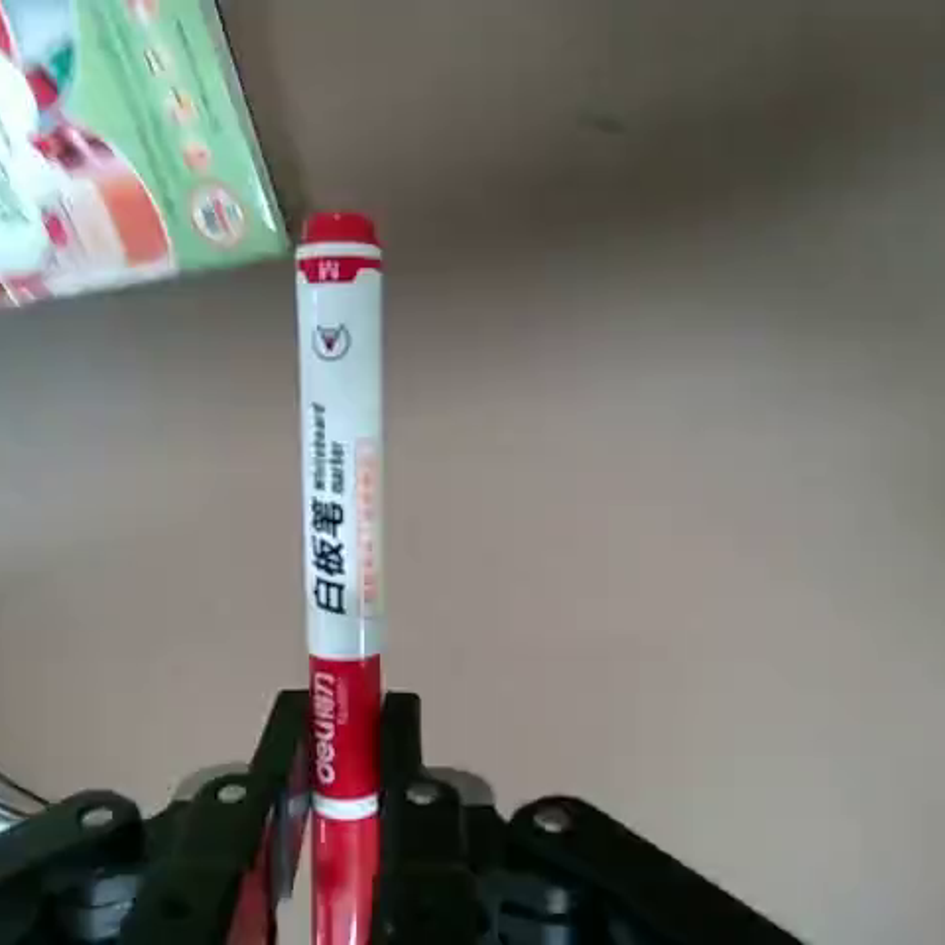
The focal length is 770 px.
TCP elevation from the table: 11.2 inches
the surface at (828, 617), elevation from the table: 0.0 inches
